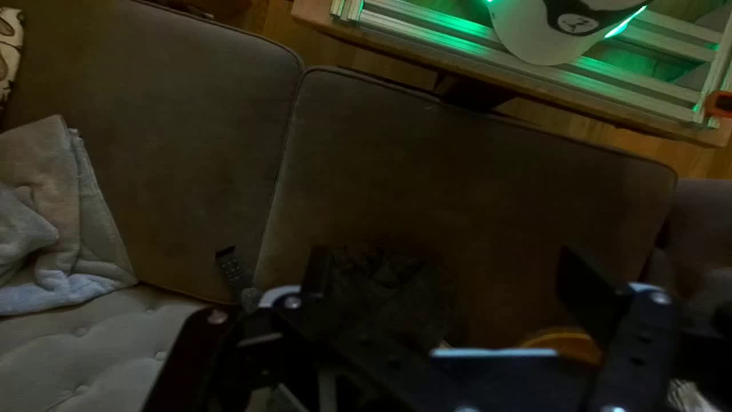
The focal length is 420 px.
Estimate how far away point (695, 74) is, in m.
0.58
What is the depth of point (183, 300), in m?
0.92
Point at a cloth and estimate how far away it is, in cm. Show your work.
Location: (64, 262)
Endpoints: (11, 130), (70, 304)
Size in the image = √((70 - 11)² + (304 - 130)²) = 184 px
True size ≈ 37.0 cm
Depth = focal length × true size / size in the image = 420 × 37.0 / 184 = 84.5 cm
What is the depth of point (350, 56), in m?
1.30
